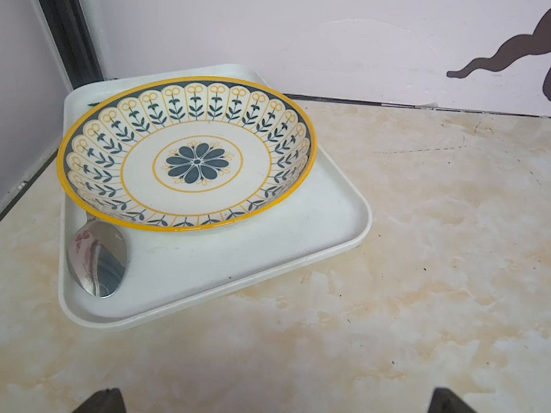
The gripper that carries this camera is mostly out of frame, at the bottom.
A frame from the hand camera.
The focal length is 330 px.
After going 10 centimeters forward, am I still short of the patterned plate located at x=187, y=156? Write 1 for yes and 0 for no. 1
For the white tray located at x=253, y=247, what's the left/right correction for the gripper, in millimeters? 10 millimeters to the left
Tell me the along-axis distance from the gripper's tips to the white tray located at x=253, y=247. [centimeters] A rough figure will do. Around 14 centimeters
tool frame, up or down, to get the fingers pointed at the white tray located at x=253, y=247 Down
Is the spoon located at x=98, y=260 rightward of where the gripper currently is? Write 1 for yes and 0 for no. 0
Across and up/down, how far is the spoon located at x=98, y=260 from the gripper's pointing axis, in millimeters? 113 millimeters to the left, then 30 millimeters down
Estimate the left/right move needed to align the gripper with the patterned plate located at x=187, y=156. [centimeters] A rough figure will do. 7 centimeters to the left
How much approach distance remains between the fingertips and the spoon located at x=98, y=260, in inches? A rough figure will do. Around 5 inches
